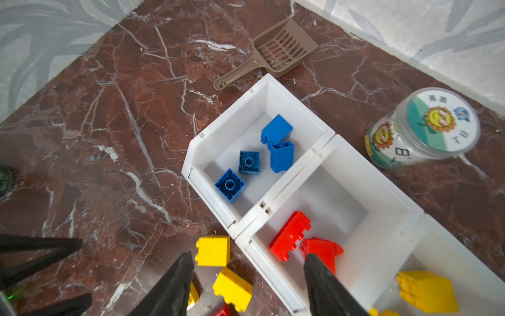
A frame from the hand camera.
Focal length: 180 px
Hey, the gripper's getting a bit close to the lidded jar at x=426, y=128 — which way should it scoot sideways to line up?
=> right
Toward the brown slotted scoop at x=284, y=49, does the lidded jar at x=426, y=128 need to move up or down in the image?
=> up
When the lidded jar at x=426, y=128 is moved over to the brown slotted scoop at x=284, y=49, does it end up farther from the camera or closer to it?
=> farther
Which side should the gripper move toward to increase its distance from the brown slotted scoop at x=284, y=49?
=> left
